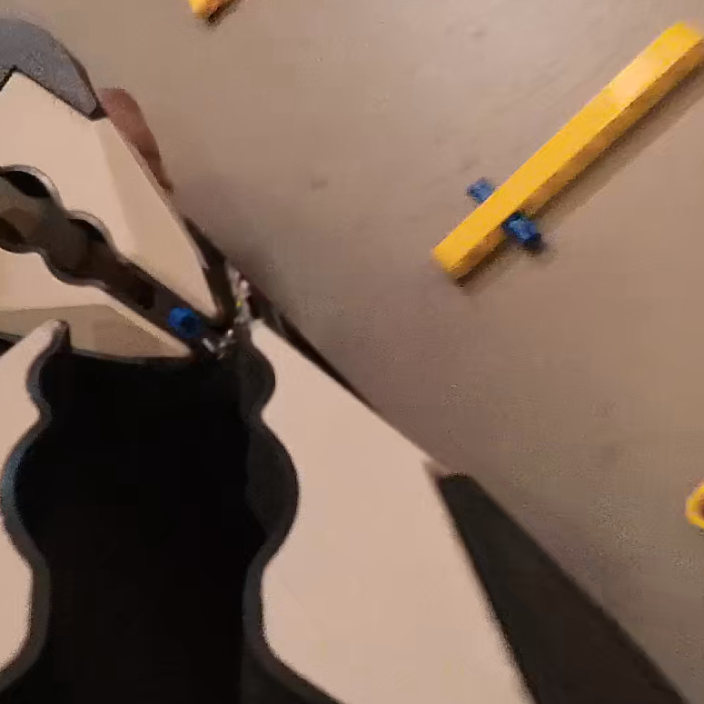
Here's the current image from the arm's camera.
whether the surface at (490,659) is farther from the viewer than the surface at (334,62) No
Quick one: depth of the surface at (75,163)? Roughly 6.9in
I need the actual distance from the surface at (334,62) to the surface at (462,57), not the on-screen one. Roughly 1.9in
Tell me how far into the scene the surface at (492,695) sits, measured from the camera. Roughly 2.8in
